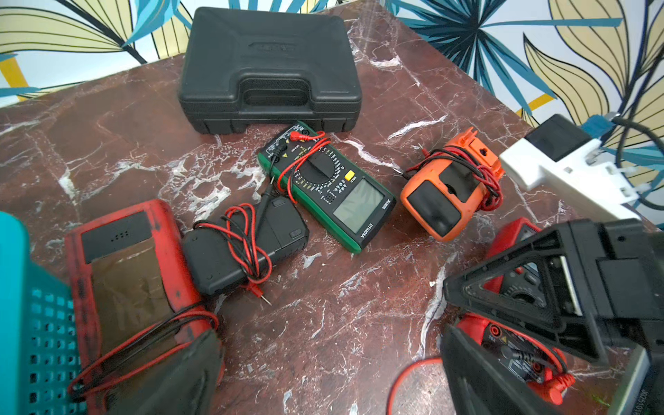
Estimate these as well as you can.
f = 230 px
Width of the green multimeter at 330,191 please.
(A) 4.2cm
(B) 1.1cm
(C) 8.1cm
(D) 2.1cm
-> C
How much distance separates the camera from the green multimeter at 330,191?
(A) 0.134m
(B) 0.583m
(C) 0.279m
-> C
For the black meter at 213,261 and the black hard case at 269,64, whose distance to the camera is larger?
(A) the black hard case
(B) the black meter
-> A
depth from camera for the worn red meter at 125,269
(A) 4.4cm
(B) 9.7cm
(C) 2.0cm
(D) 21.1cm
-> D
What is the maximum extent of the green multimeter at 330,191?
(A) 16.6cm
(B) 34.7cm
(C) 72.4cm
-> A
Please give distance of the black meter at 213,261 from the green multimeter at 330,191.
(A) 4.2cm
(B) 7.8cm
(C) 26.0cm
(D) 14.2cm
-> D
